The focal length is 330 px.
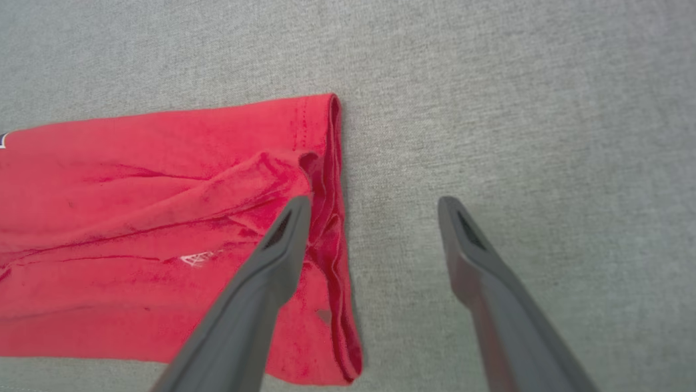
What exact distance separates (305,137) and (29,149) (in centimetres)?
19.6

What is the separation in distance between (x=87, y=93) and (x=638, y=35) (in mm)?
315

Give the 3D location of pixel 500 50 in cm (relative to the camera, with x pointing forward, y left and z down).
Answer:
(14.3, -7.0, -6.7)

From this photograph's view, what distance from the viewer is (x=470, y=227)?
0.090 metres

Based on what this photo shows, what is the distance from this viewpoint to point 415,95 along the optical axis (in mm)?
152

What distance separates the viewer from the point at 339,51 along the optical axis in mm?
168

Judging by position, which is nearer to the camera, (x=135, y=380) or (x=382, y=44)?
(x=382, y=44)

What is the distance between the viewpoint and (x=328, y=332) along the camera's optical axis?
14.5 centimetres

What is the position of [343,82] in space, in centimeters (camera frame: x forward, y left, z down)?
(16.4, 0.2, -5.7)

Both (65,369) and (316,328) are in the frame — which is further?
(65,369)

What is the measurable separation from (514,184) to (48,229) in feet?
0.869

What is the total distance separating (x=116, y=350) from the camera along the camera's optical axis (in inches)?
7.33

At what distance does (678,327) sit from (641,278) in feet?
0.072

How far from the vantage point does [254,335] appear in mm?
69

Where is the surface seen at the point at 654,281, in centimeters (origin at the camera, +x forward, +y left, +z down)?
(11.8, -11.9, 3.4)

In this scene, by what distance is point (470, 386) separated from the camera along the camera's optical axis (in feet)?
0.443

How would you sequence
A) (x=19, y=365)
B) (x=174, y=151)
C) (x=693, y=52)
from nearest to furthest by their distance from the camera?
(x=693, y=52) → (x=174, y=151) → (x=19, y=365)

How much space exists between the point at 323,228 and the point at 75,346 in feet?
0.563

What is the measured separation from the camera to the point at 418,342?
143 mm

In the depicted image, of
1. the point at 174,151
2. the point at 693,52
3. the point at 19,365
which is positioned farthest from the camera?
the point at 19,365

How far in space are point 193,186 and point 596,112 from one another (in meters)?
0.190

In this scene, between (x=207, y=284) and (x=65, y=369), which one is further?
(x=65, y=369)

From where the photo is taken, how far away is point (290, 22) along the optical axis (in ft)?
0.592
